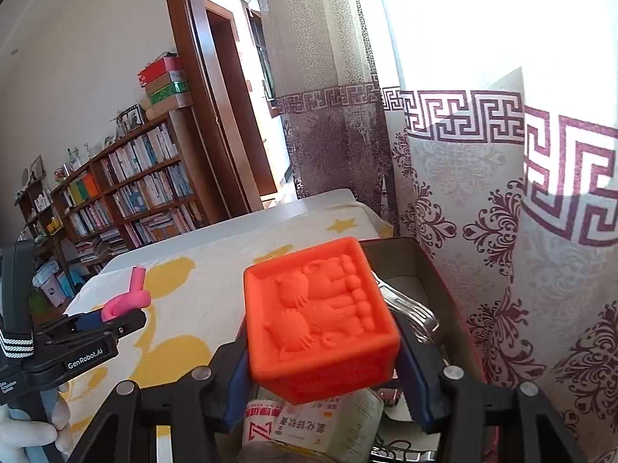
To grasp the orange embossed rubber cube, the gripper must open about 2.0 inches.
From the lens, the orange embossed rubber cube is about 3.7 inches away.
